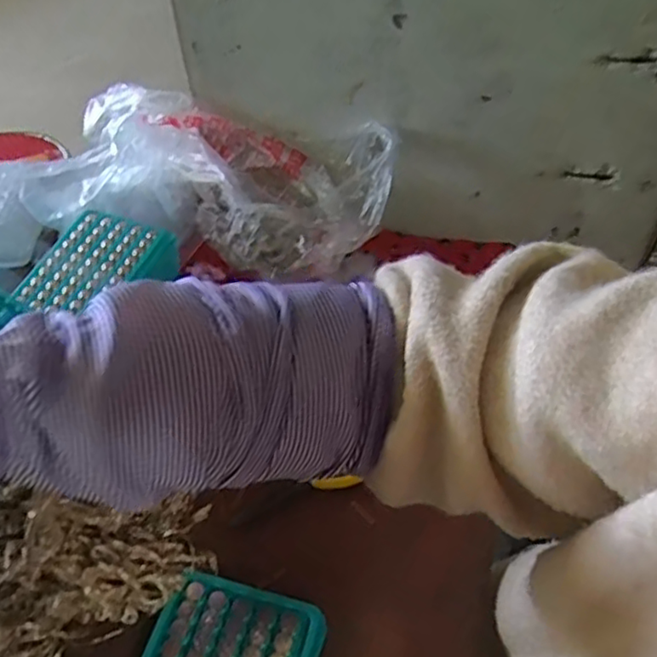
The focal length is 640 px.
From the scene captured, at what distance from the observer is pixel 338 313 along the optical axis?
30.3 centimetres

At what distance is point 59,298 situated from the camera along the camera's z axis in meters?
0.53

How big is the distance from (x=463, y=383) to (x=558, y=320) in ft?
0.15

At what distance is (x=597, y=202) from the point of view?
0.60 m

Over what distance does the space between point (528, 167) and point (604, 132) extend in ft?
0.23

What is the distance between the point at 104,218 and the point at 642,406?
1.623ft

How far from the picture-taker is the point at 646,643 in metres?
0.25

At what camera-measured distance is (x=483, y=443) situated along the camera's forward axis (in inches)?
11.00

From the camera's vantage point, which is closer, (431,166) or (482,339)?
(482,339)

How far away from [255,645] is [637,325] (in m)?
0.29

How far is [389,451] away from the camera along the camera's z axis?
0.30 meters

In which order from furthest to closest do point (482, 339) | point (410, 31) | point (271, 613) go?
point (410, 31)
point (271, 613)
point (482, 339)

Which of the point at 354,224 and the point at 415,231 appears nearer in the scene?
the point at 354,224

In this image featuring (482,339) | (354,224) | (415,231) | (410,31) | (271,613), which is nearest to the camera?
(482,339)

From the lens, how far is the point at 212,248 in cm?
63.6

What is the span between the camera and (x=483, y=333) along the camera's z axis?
0.902 ft

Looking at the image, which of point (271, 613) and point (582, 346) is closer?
point (582, 346)

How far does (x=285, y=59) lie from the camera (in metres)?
0.57

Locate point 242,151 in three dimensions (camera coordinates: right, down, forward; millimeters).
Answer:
(-86, -176, 637)

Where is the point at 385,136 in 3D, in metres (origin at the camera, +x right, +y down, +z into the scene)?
(0.051, -0.170, 0.565)

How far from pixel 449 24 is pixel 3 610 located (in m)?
0.51

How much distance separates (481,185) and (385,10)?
0.18 metres

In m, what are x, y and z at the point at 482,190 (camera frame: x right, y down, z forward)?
(0.147, -0.131, 0.607)
